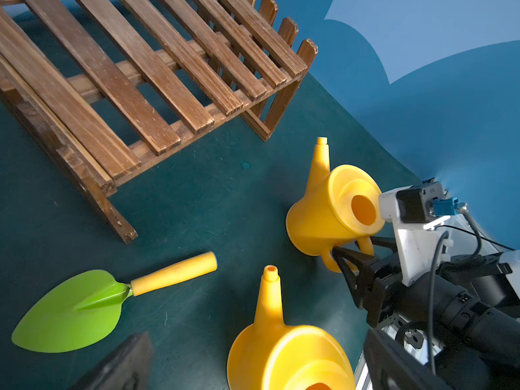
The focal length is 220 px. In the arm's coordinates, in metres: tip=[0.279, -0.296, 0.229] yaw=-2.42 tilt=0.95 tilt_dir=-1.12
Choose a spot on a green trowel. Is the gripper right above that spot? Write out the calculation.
Green trowel: at (82, 308)
Going straight down, the gripper lands at: (198, 317)
Offset right in the picture: about -0.117 m
Offset up in the picture: about 0.009 m
Picture right, in the arm's axes = (cos(yaw), sin(yaw)) = (cos(-2.42), sin(-2.42)) = (-0.751, -0.661)
Picture up, in the arm's axes = (-sin(yaw), cos(yaw)) = (0.661, -0.751)
Move = offset right * picture right + offset up * picture up = -0.117 * (-0.751, -0.661) + 0.009 * (0.661, -0.751) = (0.094, 0.071) m
Target = tip + move = (0.279, -0.296) + (0.094, 0.071) = (0.373, -0.225) m
Distance to move = sqrt(0.094^2 + 0.071^2) = 0.118 m
Lined up (within 0.02 m)? 0.118 >= 0.02, so no
